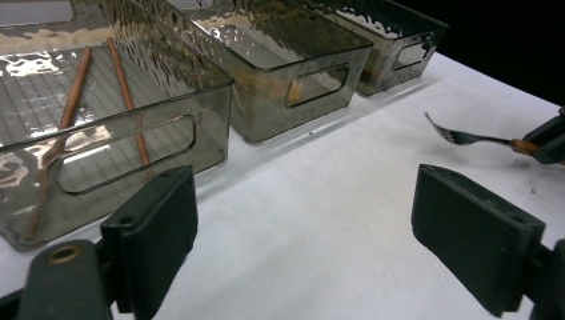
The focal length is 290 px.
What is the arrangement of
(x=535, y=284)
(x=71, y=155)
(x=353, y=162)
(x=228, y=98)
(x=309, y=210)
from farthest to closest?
(x=353, y=162), (x=309, y=210), (x=228, y=98), (x=71, y=155), (x=535, y=284)

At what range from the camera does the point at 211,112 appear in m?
0.201

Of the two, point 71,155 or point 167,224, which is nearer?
point 167,224

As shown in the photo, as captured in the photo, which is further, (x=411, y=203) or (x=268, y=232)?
(x=411, y=203)

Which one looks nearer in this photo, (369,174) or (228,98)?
(228,98)

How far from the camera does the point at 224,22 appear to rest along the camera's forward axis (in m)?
0.461

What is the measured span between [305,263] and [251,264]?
0.036m

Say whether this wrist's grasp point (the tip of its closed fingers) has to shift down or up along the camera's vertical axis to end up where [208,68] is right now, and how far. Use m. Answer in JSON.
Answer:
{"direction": "up", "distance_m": 0.076}

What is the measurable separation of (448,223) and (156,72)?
11.72 inches

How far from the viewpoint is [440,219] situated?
0.086 m

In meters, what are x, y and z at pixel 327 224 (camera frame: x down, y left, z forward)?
(0.049, -0.035, 0.217)

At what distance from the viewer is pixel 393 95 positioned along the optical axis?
38.8 centimetres

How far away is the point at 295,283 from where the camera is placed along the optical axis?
0.181m

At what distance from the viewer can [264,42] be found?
434 mm

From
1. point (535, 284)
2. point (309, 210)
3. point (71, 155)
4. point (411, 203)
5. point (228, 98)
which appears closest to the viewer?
point (535, 284)

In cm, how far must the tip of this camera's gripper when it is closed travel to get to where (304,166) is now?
14.7

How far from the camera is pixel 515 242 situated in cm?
6.3

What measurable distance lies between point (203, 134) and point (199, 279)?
0.319ft

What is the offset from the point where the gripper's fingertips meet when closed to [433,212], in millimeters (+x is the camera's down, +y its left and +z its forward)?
(10, -36, -24)

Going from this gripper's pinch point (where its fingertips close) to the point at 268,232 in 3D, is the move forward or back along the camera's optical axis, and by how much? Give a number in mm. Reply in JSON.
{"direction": "forward", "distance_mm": 92}

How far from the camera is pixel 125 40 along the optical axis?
0.332 m

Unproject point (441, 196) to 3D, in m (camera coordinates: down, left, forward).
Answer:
(0.011, -0.047, 0.084)

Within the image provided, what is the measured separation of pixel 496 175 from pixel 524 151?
3.7 cm

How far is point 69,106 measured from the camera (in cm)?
25.7

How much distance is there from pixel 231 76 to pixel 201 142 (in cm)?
5.2

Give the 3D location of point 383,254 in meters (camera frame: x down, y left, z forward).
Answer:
(0.068, -0.073, 0.206)

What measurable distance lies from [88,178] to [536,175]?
0.426m
